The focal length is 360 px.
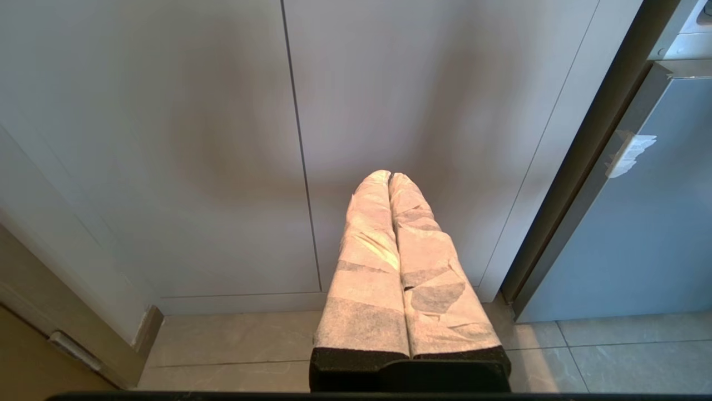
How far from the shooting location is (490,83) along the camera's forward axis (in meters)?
0.611

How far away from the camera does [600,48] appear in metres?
0.574

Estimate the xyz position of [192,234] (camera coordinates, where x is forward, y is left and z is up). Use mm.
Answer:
(839, 362, -75)

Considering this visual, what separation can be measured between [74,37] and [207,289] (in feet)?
2.212

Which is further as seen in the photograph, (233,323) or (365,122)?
(233,323)

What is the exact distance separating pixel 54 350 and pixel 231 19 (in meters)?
0.719

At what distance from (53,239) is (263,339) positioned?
0.572m

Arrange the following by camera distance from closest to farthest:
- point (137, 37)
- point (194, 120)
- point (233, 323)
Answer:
1. point (137, 37)
2. point (194, 120)
3. point (233, 323)

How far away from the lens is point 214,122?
25.07 inches

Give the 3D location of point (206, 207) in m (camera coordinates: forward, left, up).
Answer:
(0.780, 0.307, -0.012)

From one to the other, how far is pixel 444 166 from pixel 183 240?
0.607m

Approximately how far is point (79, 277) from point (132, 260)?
0.412ft

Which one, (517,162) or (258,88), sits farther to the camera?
(517,162)

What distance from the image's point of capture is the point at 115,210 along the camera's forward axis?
2.507 feet

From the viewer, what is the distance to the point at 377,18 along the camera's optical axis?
530 millimetres

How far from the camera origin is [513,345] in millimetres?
1046

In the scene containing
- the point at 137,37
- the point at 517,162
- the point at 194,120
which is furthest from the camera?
the point at 517,162

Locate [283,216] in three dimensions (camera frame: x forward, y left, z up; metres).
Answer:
(0.814, 0.151, -0.032)

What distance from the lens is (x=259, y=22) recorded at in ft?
1.728

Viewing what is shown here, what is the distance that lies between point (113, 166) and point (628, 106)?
925 mm

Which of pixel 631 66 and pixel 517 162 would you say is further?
pixel 517 162

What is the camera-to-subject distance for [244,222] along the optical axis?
2.693 feet

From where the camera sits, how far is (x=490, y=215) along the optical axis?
846mm
